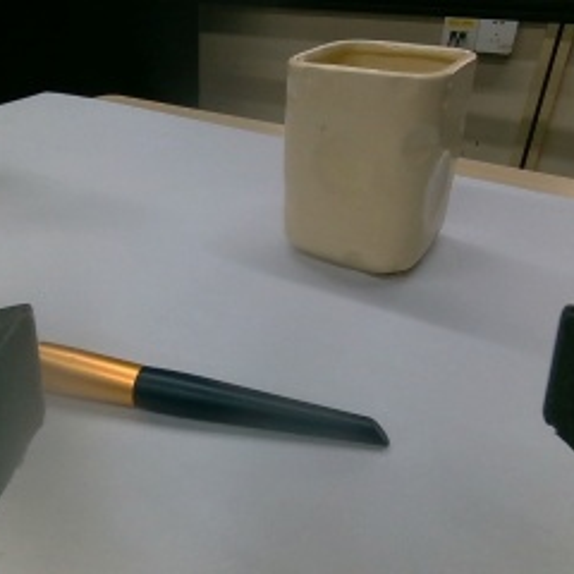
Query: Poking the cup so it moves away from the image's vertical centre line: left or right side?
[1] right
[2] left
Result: 2
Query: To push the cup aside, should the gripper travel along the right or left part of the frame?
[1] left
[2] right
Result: 2
